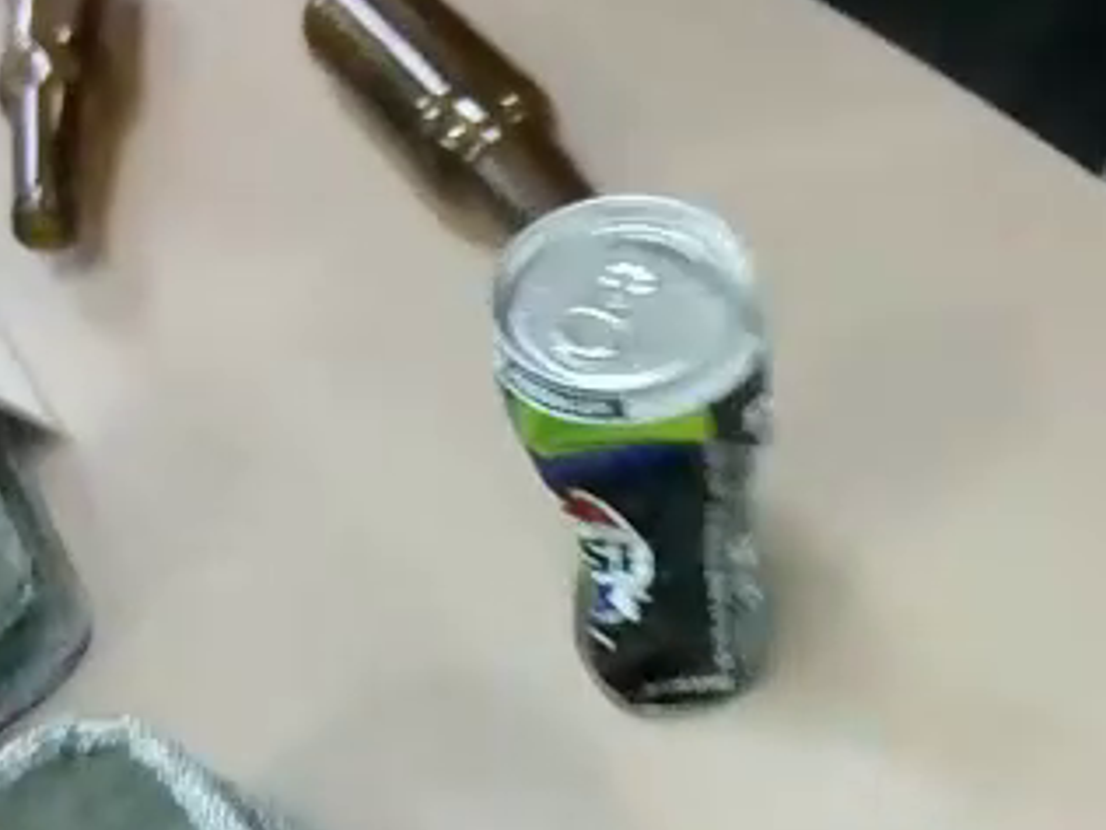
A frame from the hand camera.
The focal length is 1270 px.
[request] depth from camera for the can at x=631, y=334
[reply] Its depth is about 24.3 centimetres.
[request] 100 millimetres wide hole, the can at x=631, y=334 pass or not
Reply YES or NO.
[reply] YES
